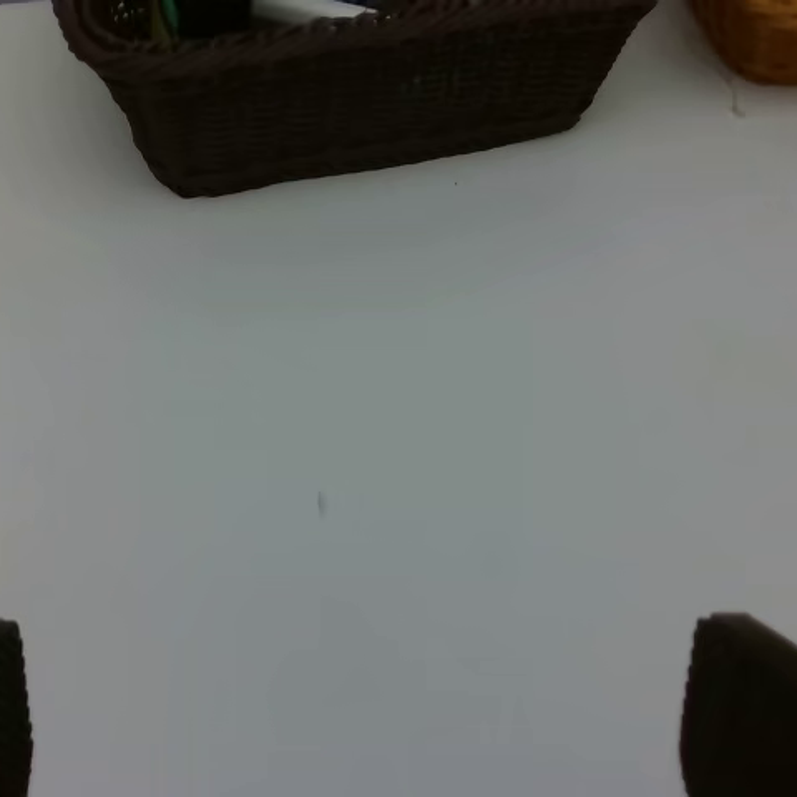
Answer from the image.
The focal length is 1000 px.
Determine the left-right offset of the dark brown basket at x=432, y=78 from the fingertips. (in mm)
Close to 49 mm right.
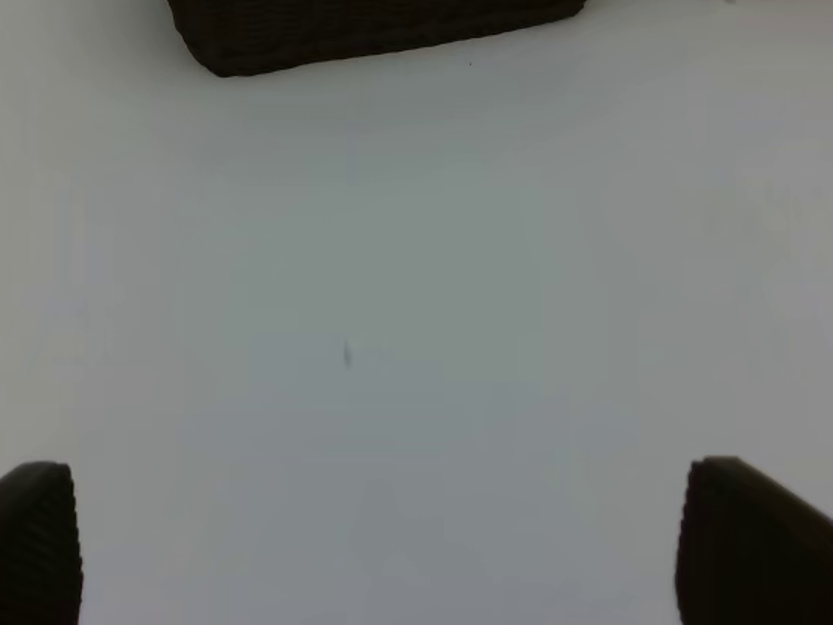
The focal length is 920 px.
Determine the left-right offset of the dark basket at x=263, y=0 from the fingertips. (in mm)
Close to 48 mm left.
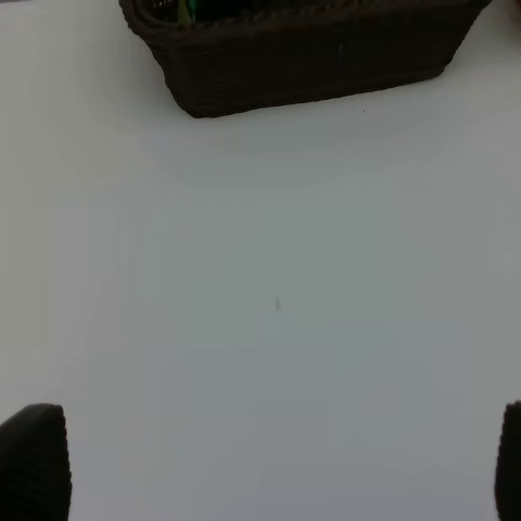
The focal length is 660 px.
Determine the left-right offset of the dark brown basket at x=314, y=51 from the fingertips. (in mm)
Close to 37 mm right.
